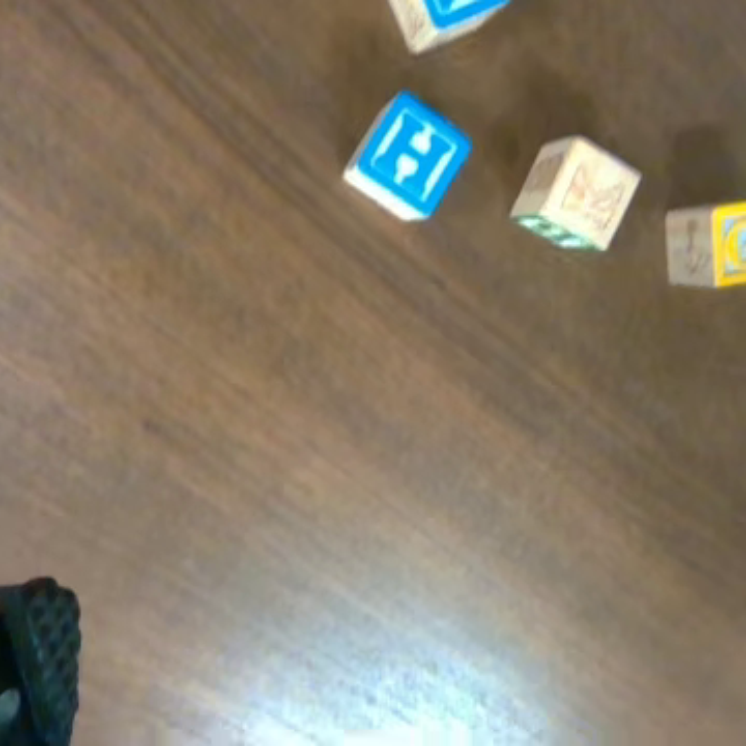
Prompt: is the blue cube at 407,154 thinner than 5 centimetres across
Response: yes

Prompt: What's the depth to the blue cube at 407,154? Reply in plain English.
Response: The camera is separated from the blue cube at 407,154 by 22.2 centimetres.

